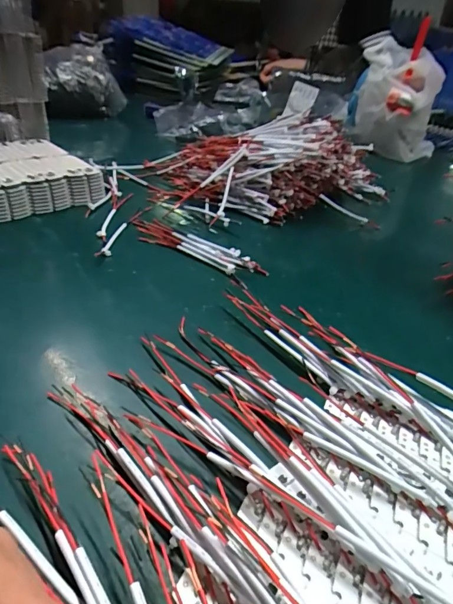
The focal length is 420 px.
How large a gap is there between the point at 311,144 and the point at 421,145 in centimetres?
37.2

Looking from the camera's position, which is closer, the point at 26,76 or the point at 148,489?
the point at 148,489

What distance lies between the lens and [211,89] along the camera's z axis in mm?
1060

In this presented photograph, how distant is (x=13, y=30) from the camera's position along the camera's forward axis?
568mm

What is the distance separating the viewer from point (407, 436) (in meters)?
0.264

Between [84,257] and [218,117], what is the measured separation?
468mm

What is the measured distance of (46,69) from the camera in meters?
0.839

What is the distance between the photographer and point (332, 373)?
301 mm

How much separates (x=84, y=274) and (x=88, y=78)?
2.068 ft

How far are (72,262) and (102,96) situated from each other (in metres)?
0.633

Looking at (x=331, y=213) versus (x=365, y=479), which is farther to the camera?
(x=331, y=213)

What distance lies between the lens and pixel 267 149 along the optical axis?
21.51 inches

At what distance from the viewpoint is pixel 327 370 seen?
304mm

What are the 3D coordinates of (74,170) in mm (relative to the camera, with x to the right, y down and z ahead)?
(-191, -166, 527)

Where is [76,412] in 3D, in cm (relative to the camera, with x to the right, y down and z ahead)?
(-9.7, 7.1, 27.2)

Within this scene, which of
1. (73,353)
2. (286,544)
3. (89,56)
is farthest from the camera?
(89,56)

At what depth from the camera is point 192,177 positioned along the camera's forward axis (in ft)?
1.990

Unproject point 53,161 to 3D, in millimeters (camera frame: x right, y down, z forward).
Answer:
(-235, -190, 568)

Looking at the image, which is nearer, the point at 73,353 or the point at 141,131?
the point at 73,353

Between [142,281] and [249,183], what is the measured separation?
0.218 meters

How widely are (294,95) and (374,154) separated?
0.196 meters

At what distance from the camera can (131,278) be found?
41.2cm

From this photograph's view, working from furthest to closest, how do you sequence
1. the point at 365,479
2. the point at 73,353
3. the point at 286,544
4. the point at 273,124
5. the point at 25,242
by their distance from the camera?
1. the point at 273,124
2. the point at 25,242
3. the point at 73,353
4. the point at 365,479
5. the point at 286,544
